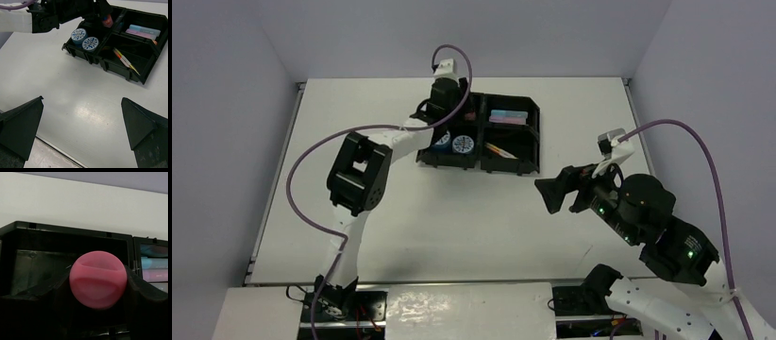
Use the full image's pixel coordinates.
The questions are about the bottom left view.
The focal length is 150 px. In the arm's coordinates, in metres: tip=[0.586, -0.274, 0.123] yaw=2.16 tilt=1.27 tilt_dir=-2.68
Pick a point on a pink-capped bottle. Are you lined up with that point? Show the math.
Pink-capped bottle: at (98, 279)
Going straight down, the gripper lands at: (99, 268)
Gap right in the picture ≈ -0.014 m
Gap up in the picture ≈ -0.019 m
Picture right, in the arm's axes = (cos(yaw), sin(yaw)) = (cos(2.16), sin(2.16)) = (-0.556, 0.831)
Picture up, in the arm's axes = (-sin(yaw), cos(yaw)) = (-0.831, -0.556)
Move = gap right × picture right + gap up × picture up = -0.014 × (-0.556, 0.831) + (-0.019) × (-0.831, -0.556) = (0.024, -0.001) m
New position = tip + move = (0.586, -0.274) + (0.024, -0.001) = (0.610, -0.275) m
Distance to move = √(0.024² + (-0.001)²) = 0.024 m
Lined up (within 0.02 m)? 0.024 ≥ 0.02, so no
